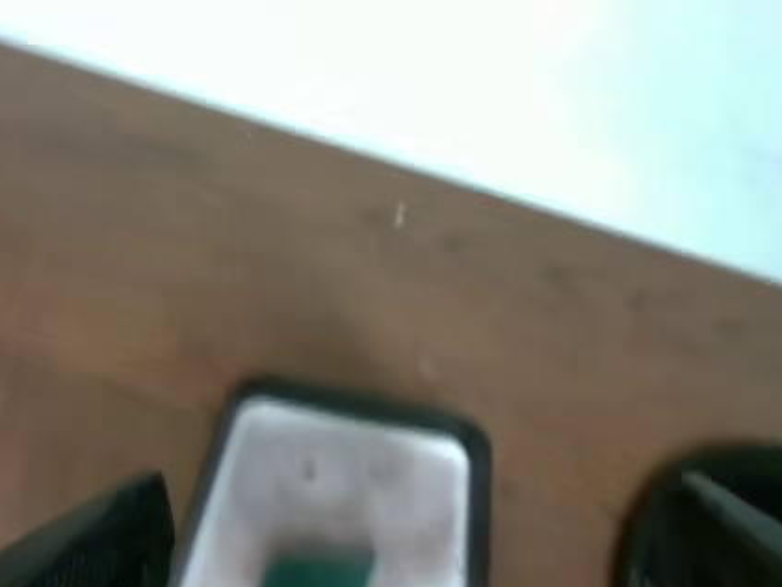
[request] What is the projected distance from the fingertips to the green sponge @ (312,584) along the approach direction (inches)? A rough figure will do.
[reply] Around 7 in forward.
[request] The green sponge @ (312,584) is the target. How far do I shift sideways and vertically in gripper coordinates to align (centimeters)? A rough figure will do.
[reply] Go 6 cm left and 24 cm down.
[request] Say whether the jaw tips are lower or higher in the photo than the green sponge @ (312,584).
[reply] The jaw tips are higher in the photo.
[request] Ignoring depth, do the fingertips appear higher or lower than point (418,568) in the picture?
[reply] The fingertips are higher in the picture.
